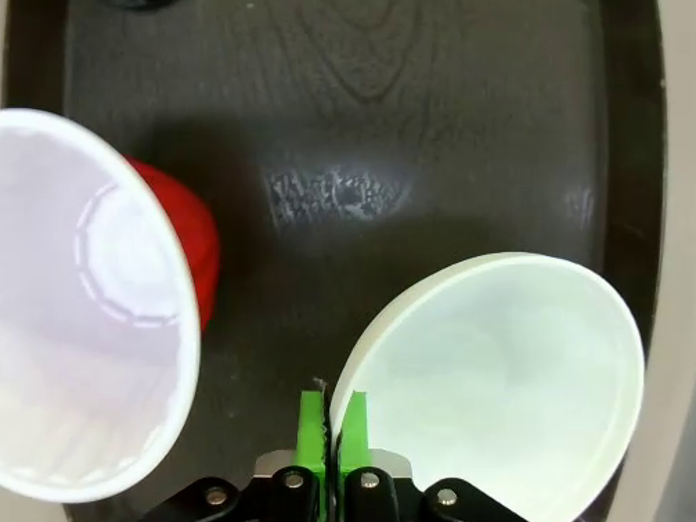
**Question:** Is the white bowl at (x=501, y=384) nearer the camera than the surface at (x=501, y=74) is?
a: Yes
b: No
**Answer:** a

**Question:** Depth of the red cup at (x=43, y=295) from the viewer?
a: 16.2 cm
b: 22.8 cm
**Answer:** a

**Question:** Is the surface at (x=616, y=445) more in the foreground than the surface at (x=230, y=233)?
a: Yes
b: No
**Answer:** a

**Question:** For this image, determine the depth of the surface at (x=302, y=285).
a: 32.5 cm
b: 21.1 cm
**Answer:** b

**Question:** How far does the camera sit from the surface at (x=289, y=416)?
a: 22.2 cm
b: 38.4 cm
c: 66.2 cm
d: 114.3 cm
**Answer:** a

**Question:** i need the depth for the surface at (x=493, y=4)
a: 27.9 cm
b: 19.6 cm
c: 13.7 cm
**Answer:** b

